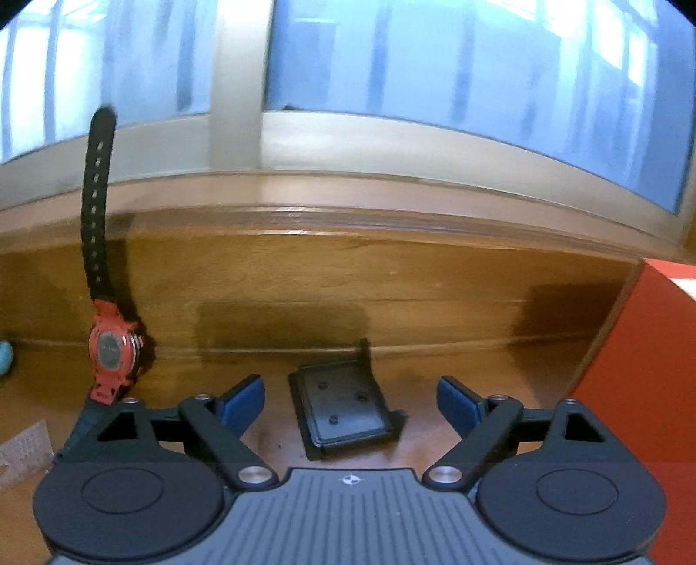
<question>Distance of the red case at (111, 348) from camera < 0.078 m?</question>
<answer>Nope</answer>
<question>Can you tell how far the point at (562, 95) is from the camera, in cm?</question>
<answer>About 33.3 cm</answer>
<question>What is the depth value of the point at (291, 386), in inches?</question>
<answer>About 7.2 in</answer>
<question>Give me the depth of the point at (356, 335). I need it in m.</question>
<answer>About 0.205 m</answer>
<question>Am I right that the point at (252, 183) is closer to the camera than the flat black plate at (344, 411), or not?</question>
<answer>Nope</answer>
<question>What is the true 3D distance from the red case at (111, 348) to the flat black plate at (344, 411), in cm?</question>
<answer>About 14.2 cm</answer>
